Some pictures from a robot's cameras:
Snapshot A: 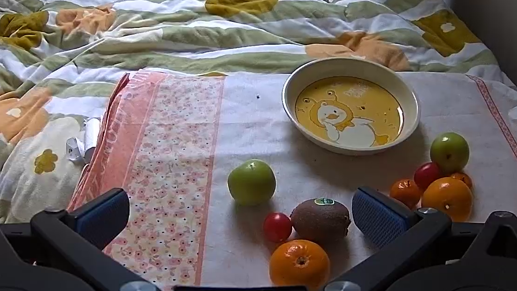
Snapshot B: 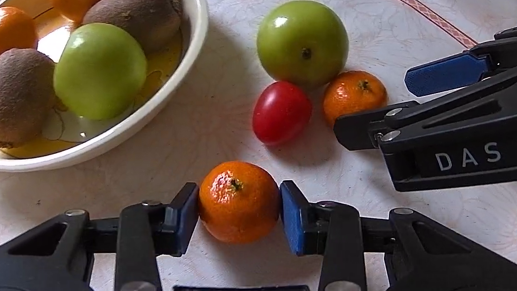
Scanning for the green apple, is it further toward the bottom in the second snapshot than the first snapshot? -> no
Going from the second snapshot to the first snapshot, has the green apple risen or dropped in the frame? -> dropped
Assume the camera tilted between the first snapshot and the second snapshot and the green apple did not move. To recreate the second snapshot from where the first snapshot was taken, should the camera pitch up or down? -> down
